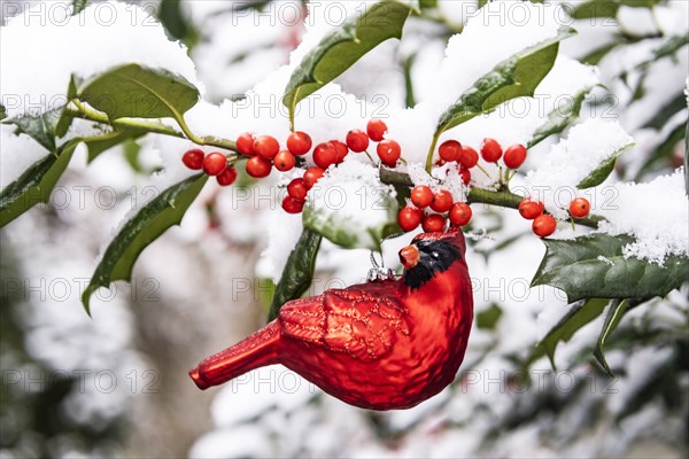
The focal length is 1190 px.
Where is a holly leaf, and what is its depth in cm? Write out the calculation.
Position in the image: (606, 270)
Opposite edges: (541, 263), (688, 278)
Size in pixels = sqrt((688 - 541)**2 + (278 - 263)**2) = 148 px
Real size ~ 5.3 cm
Depth = focal length * real size / size in pixels = 1190 * 5.3 / 148 = 42.6 cm
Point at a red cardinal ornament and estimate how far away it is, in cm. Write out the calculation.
Position in the image: (371, 332)
Opposite edges: (196, 384), (472, 300)
Size in pixels = sqrt((472 - 196)**2 + (384 - 300)**2) = 288 px
Real size ~ 9.8 cm
Depth = focal length * real size / size in pixels = 1190 * 9.8 / 288 = 40.5 cm
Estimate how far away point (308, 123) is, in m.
0.44
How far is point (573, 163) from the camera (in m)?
0.46
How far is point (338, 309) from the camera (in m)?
0.40
